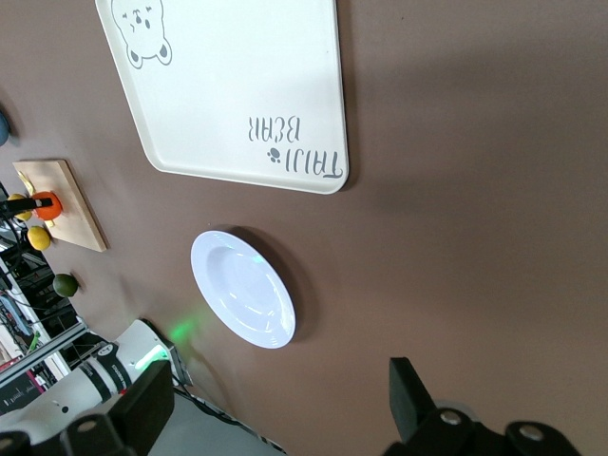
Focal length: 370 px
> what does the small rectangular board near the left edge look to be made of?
It looks like it's made of light-coloured wood.
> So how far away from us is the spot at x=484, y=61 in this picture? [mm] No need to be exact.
284 mm
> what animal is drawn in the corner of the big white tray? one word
Bear
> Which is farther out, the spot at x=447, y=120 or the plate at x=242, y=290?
The plate at x=242, y=290
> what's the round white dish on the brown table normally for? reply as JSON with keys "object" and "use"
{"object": "plate", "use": "serving food"}
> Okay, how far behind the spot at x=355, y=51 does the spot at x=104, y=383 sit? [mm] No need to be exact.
544 mm
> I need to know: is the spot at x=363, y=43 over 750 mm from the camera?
No
